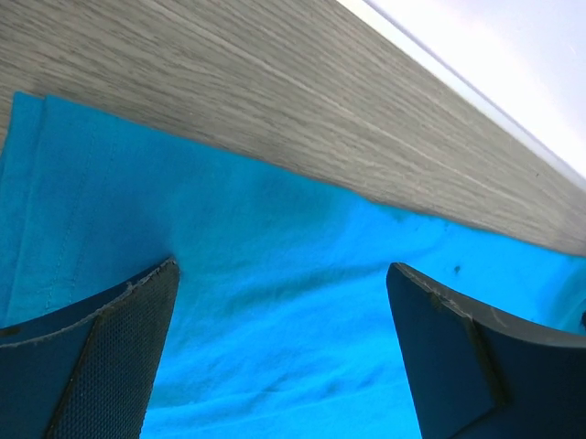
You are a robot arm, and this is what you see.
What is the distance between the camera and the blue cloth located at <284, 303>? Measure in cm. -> About 18 cm.
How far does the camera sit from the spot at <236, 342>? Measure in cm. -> About 17 cm.
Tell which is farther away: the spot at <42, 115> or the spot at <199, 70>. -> The spot at <199, 70>.
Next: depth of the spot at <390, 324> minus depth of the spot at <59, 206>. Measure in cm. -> About 11 cm.
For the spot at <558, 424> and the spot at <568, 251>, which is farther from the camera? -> The spot at <568, 251>.
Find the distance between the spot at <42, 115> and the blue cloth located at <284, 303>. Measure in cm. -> About 13 cm.
